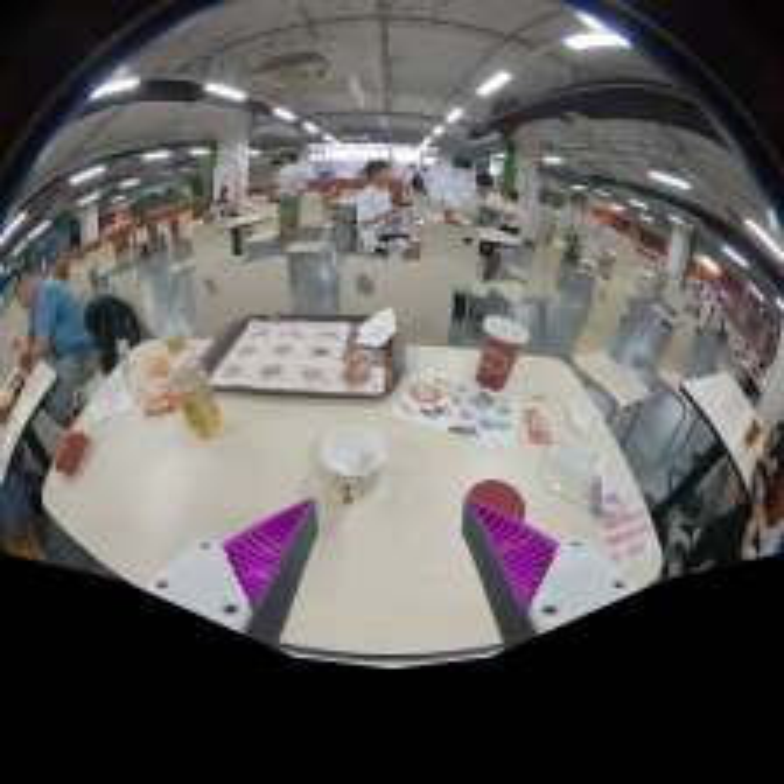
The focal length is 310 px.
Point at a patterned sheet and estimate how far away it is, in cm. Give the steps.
Location: (456, 404)
Opposite edges: (406, 391), (516, 426)
Size in the image = √((516 − 406)² + (426 − 391)²) = 115 px
Real size ≈ 20.9 cm
Depth = focal length × real size / size in the image = 310 × 20.9 / 115 = 56.3 cm
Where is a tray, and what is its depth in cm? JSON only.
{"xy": [299, 355], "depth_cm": 61.0}
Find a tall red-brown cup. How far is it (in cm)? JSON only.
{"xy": [498, 355], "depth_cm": 52.3}
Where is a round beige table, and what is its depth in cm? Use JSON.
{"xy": [386, 526], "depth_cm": 35.4}
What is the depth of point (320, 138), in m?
5.09
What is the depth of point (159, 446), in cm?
39.7
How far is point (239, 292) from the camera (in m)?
0.82
